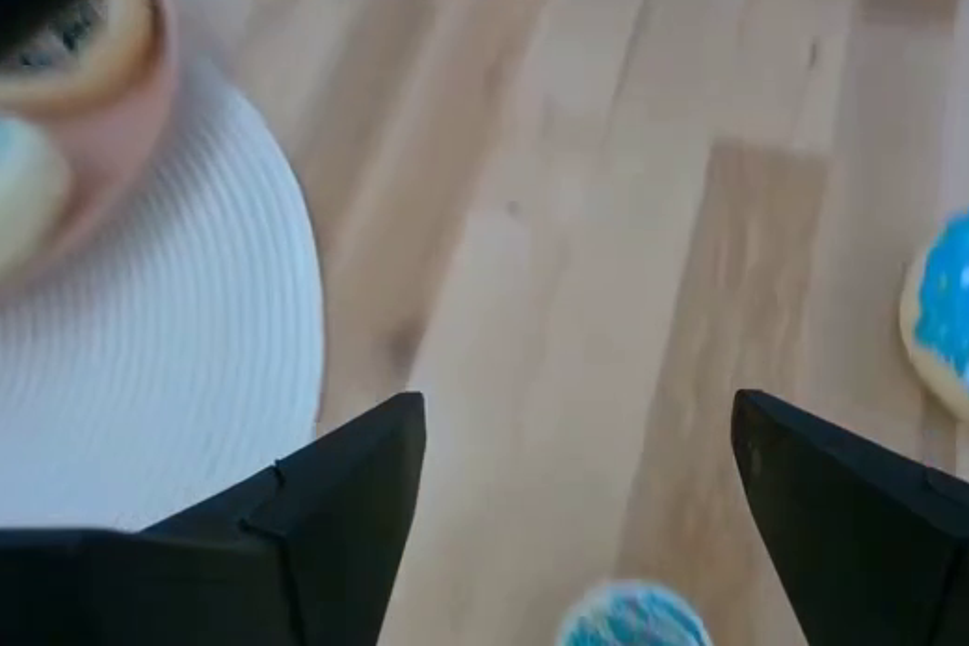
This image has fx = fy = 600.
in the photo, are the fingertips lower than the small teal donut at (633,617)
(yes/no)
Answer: no
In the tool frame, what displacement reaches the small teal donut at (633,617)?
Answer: 22 mm right / 93 mm down / 45 mm forward
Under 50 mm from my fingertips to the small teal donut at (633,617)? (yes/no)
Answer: no
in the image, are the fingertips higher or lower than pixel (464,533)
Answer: higher
